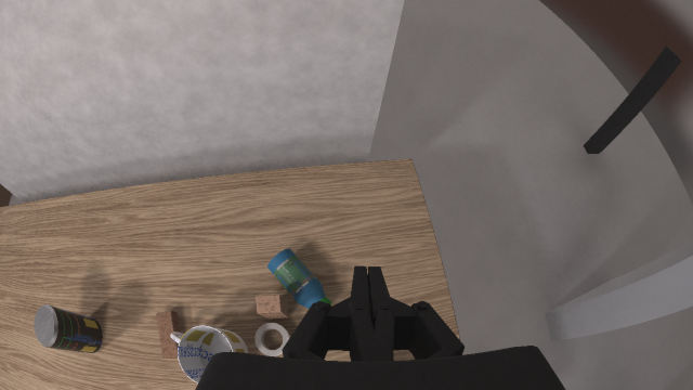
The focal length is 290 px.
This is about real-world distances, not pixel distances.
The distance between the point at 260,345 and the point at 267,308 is 8.4 centimeters.
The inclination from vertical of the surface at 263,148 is 0°.
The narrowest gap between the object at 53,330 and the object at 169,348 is 13.8 centimeters.
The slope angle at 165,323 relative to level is 0°.
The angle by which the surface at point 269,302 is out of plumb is 90°.
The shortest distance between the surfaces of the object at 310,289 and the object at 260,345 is 4.1 centimeters.
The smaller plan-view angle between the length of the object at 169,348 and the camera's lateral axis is 72°.
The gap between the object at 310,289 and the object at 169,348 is 17.2 centimeters.
